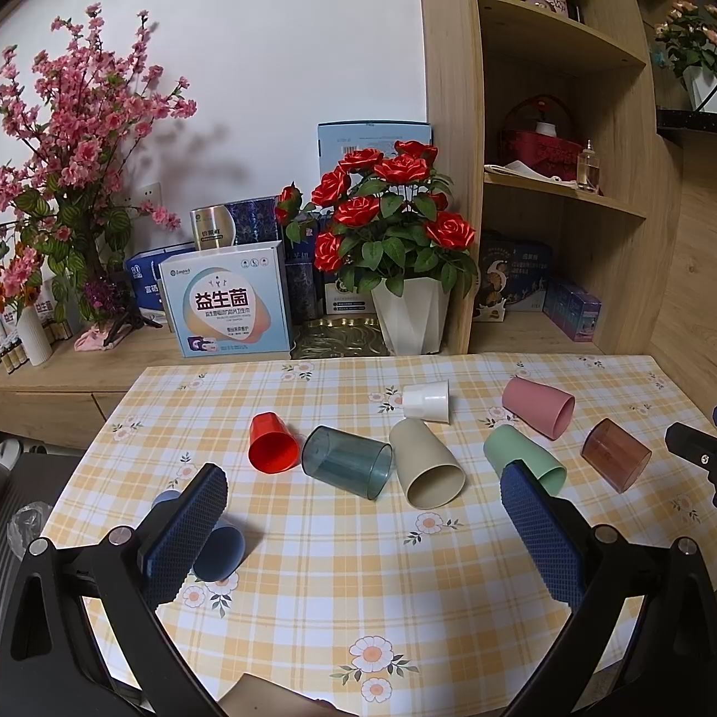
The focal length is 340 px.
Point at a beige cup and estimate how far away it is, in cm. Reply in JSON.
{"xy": [433, 456], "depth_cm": 35.3}
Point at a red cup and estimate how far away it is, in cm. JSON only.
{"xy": [273, 451], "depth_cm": 44.1}
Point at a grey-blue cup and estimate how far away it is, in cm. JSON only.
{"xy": [221, 554], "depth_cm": 30.8}
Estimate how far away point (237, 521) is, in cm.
35.5
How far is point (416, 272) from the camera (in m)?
0.520
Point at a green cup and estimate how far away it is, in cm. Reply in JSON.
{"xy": [506, 444], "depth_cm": 38.3}
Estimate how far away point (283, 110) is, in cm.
68.9
